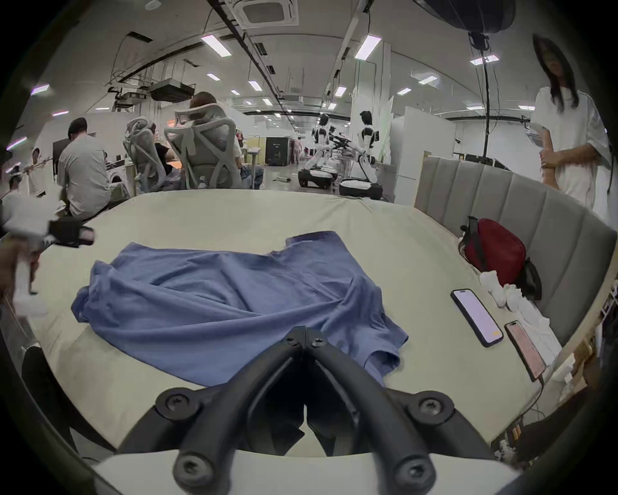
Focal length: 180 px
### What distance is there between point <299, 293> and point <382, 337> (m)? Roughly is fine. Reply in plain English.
Looks like 0.15 metres.

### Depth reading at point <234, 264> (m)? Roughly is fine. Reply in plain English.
The depth is 0.34 metres.

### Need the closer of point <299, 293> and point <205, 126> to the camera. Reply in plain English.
Going with point <299, 293>.

